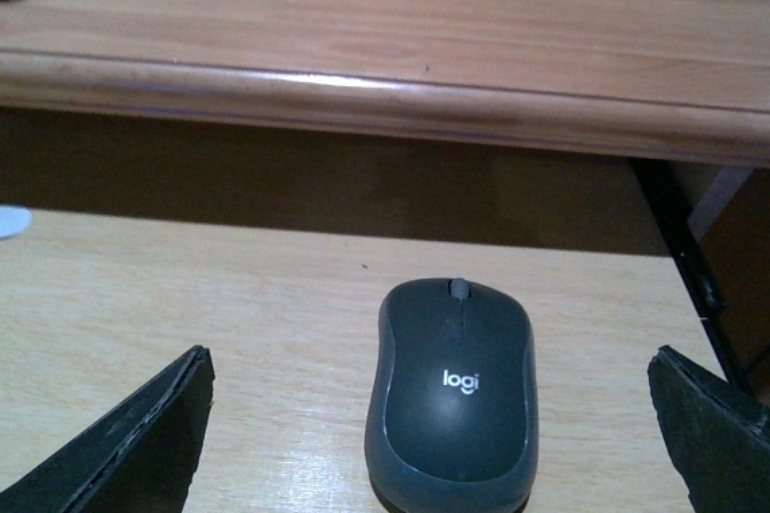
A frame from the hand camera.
In the direction the fingers point, how far is the mouse ahead of the jaws? Use millimeters.

Still 43 mm.

Please estimate the fingertips' distance from the small white disc. Use millimeters.

Around 240 mm, I'd say.

As viewed from the wrist camera, by how much is the mouse above or below the gripper's line? Use millimeters.

Should be 55 mm down.

Q: lateral offset of the mouse from the end effector's fingertips. Use millimeters.

Roughly 14 mm right.

